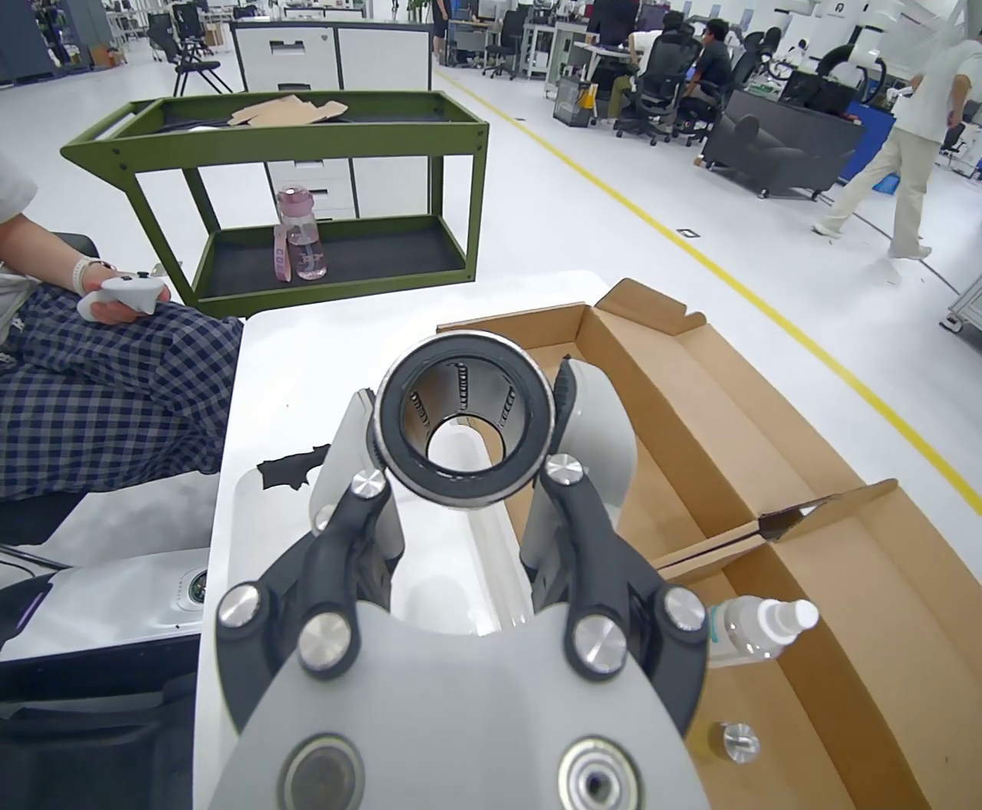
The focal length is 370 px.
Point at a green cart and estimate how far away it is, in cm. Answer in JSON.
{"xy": [380, 254], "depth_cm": 105.0}
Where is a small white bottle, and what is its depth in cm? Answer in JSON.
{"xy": [748, 628], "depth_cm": 21.6}
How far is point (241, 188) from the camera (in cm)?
230.3
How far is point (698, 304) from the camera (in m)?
1.772
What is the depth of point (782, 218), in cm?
275.6
